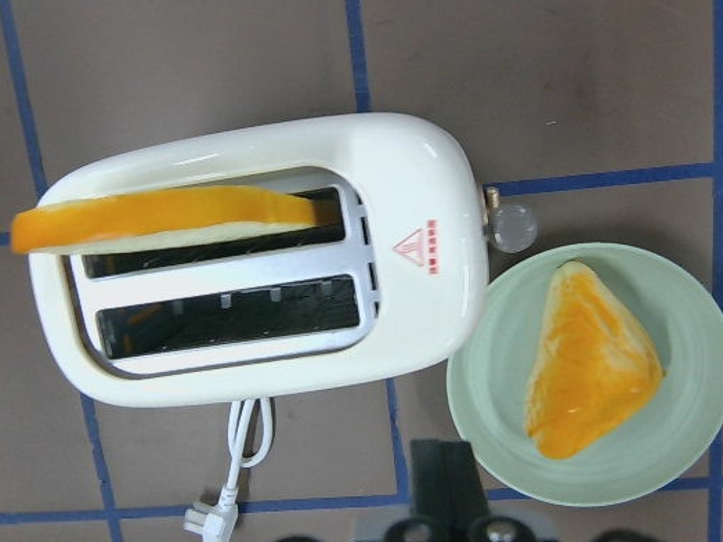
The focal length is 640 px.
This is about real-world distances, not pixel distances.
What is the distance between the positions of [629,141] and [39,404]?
497 mm

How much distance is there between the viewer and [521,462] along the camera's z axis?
1.574ft

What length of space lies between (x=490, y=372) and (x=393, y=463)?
10.9 cm

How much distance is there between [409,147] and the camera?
0.285 metres

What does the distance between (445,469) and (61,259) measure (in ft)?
0.818

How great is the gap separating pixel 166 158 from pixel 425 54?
0.206m

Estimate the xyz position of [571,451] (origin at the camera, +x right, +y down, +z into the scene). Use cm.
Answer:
(14.8, 12.7, 44.7)

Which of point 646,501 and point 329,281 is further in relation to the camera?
point 646,501

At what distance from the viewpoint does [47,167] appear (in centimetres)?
48.0

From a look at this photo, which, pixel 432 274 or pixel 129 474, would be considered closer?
pixel 432 274

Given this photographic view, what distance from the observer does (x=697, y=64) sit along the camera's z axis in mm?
405

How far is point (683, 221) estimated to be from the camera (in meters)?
0.432

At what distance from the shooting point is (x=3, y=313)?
518 millimetres

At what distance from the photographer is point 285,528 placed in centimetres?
53.5

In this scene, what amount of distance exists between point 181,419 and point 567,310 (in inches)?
12.26

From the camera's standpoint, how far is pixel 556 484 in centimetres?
47.7

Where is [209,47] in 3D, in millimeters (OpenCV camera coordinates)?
(-105, -154, 441)

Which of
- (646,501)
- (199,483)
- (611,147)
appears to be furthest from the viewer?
(199,483)

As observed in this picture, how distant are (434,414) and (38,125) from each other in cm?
36.2

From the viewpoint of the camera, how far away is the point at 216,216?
0.240m

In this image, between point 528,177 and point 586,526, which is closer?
point 528,177

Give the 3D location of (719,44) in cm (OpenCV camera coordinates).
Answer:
(23.5, -14.8, 40.0)

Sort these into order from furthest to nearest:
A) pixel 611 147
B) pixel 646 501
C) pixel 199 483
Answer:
pixel 199 483, pixel 646 501, pixel 611 147
